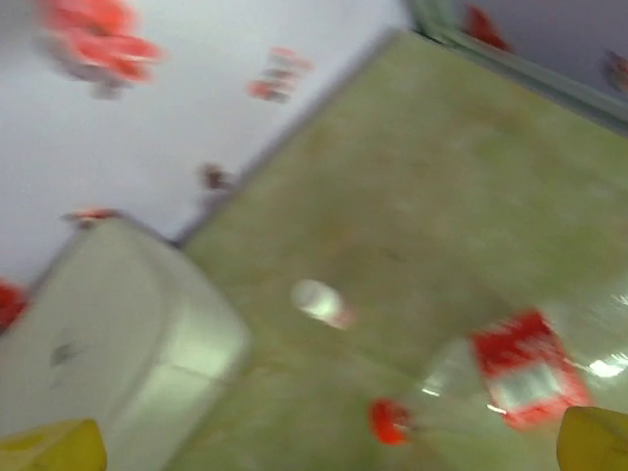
Prompt: Taking 30 centimeters as the threshold, is the spot at pixel (448,221) beyond it from the camera? Write 1 for yes and 0 for no.
Response: 1

Prompt: Please report the distance between the lens and the spot at pixel (517,380). Measure in cm.
Response: 25.2 centimeters

Prompt: What distance separates the spot at pixel (97,103) from the camera? Measure in cm.
Response: 46.3 centimeters

